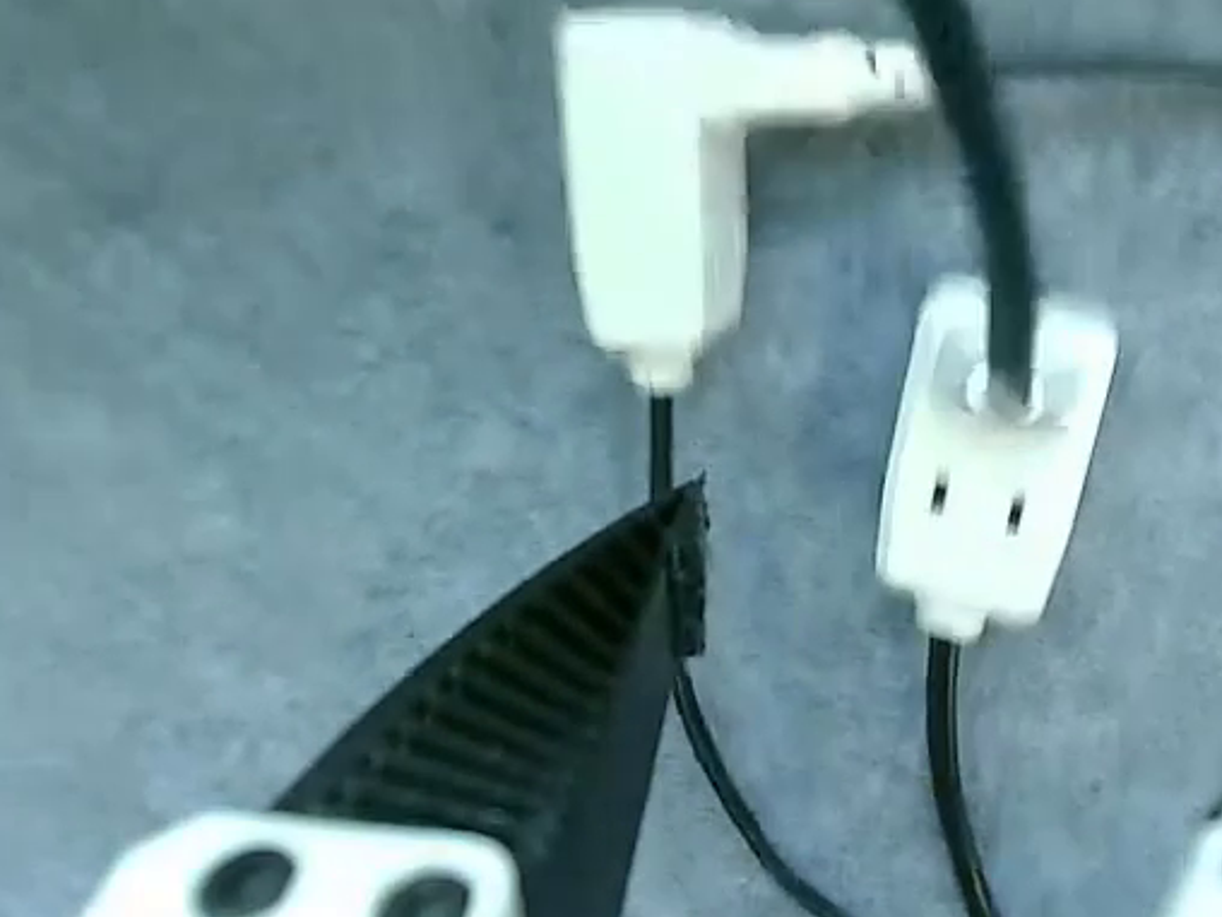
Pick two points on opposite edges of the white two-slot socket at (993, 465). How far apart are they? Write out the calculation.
Physical size: about 3.0 cm
Endpoints: (891, 444), (1083, 485)
Size in the image = sqrt((1083 - 891)^2 + (485 - 444)^2) = 196 px
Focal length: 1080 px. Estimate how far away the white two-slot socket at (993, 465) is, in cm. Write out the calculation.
Depth = focal length * physical size / size in the image = 1080 * 3.0 / 196 = 16.5 cm
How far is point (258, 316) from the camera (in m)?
0.212
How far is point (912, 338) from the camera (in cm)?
18.6
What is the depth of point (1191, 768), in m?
0.198
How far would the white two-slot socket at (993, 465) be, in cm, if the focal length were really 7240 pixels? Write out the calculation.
Depth = focal length * physical size / size in the image = 7240 * 3.0 / 196 = 110.8 cm
